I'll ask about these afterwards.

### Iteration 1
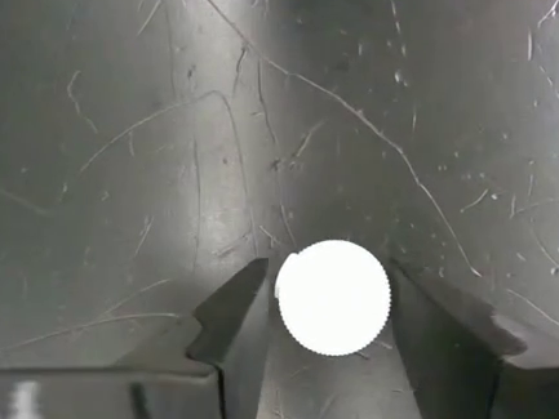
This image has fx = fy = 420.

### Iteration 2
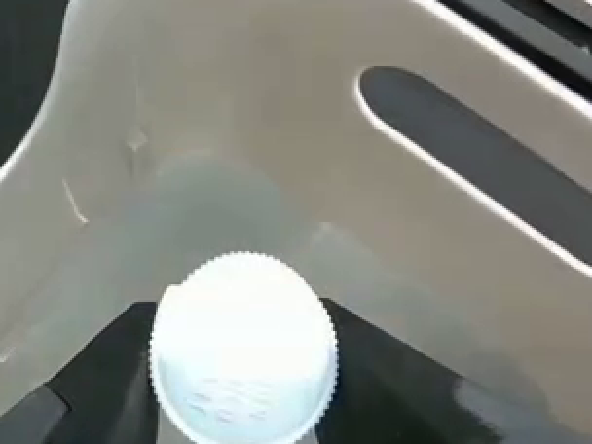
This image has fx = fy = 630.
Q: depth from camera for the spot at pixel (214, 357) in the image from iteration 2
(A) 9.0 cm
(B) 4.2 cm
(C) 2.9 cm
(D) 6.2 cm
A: A
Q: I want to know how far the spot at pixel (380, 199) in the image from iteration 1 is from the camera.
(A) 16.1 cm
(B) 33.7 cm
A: A
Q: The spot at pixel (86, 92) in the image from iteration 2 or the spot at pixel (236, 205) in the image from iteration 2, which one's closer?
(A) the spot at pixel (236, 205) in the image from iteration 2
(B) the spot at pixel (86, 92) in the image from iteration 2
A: B
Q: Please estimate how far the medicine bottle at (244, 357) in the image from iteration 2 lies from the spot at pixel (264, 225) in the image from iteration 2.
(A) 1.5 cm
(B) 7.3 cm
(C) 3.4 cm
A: B
